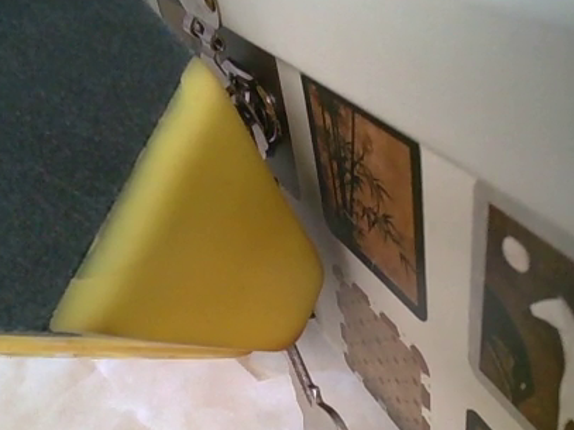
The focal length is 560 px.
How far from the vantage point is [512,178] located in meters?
0.045

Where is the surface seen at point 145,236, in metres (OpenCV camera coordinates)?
(-0.015, 0.002, 0.062)

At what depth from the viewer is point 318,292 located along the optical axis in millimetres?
91

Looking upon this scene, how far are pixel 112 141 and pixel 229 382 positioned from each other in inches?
5.23

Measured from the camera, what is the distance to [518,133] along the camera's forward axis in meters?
0.043

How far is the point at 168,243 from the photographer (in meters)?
0.064

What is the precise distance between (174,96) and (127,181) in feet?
0.038

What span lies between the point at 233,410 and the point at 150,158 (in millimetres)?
128

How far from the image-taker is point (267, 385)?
0.175 metres

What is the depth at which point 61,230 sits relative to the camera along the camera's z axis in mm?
59

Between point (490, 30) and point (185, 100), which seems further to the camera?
point (185, 100)

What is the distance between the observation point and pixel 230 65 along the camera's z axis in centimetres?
9.9

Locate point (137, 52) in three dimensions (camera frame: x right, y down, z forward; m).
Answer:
(-0.017, -0.018, 0.066)

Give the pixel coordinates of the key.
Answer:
(315,395)

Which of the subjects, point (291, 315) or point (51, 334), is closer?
point (51, 334)

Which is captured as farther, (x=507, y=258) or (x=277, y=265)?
(x=277, y=265)

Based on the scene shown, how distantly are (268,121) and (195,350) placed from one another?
0.040m

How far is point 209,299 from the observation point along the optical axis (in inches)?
2.79
